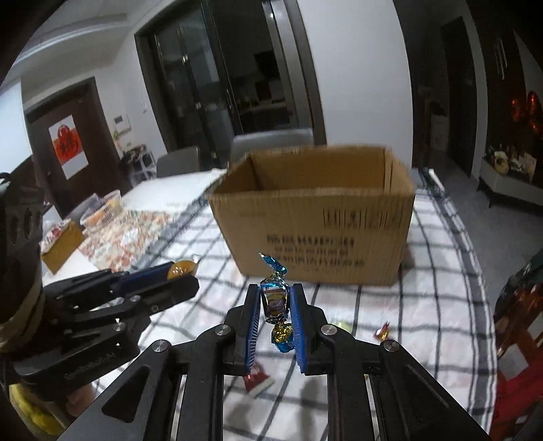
depth diff the point at <259, 334> - the point at <264, 384> (cm): 6.0
distance from the blue-and-gold twist-wrapped candy at <276, 300> to the point at <241, 358> (cm): 5.3
the blue-and-gold twist-wrapped candy at <276, 300> depth (from camera) (cm): 11.8
Euclidean distance the point at <181, 109> to the point at <264, 384> (cm): 214.9
the point at <258, 406> depth value (cm): 17.3
depth to the point at <181, 109> (cm): 160.1
